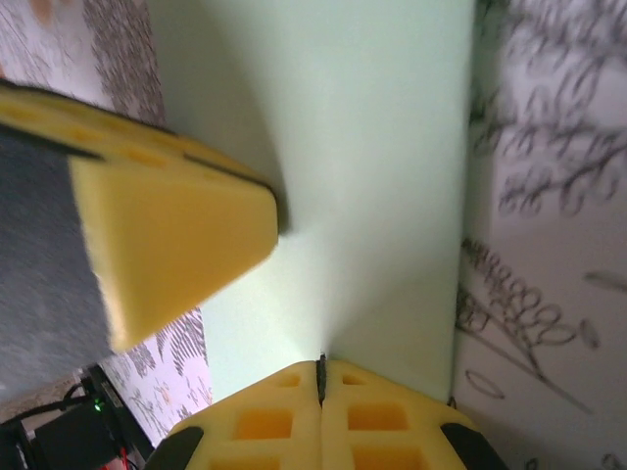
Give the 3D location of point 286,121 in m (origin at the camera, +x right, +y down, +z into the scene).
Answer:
(-0.006, -0.023, 0.078)

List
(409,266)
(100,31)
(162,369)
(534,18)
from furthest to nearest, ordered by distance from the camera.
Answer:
(162,369)
(100,31)
(409,266)
(534,18)

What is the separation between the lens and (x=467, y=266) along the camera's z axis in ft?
0.195

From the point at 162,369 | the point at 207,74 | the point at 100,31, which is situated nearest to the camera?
the point at 207,74

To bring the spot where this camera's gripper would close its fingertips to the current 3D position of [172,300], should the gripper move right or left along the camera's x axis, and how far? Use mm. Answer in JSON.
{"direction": "left", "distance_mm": 28}

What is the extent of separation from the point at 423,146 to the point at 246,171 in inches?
1.79

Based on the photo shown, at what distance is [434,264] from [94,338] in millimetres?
60

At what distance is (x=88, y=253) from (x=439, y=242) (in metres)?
0.057

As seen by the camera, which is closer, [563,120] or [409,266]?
[563,120]

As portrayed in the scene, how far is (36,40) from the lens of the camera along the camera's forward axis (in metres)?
0.197

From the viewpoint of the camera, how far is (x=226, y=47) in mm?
85

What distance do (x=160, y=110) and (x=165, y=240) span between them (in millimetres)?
69

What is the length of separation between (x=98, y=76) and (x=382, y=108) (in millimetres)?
137

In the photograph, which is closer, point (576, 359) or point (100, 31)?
point (576, 359)

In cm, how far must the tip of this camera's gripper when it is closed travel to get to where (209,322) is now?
6.0

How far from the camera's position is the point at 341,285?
0.264 ft

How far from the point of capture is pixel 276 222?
0.086 metres

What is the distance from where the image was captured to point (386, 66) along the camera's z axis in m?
0.058

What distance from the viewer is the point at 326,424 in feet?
0.207

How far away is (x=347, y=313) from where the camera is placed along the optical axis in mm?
82

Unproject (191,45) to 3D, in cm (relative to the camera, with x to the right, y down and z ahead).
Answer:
(-3.1, -4.7, 9.5)

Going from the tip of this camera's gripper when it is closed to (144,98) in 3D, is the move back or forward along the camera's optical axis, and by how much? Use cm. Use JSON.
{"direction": "forward", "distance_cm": 3.1}

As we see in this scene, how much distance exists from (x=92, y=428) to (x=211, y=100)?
37.8cm

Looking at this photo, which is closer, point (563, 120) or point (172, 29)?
point (563, 120)

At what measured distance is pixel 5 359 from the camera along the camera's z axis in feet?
0.219

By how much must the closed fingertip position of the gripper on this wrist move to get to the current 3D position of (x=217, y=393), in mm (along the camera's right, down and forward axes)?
(-41, 28, 61)

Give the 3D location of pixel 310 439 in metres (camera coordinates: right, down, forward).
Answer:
(-0.001, 0.032, 0.059)
